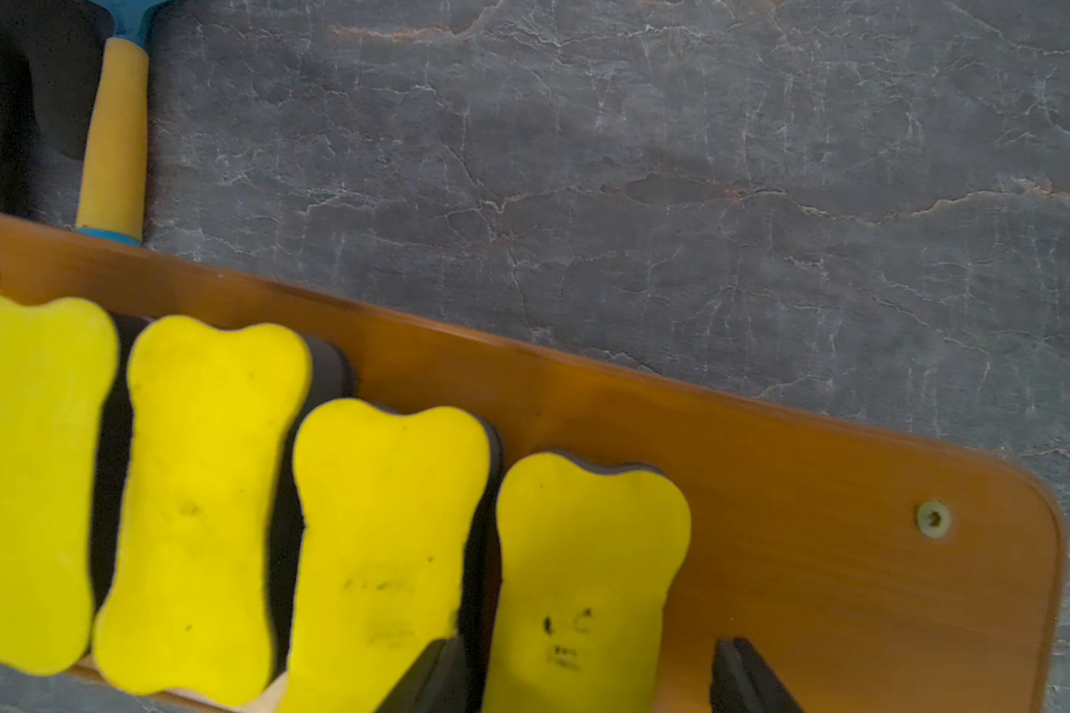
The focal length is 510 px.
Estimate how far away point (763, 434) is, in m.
0.12
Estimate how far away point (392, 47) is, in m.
0.28
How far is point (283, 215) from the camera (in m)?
0.27
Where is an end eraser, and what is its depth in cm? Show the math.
Pixel: (586, 540)
Edges: (490, 645), (657, 669)
Size in pixels = √((657 - 490)² + (669 - 645)²) = 169 px
Physical size ≈ 3.2 cm
Depth = focal length × physical size / size in pixels = 510 × 3.2 / 169 = 9.7 cm
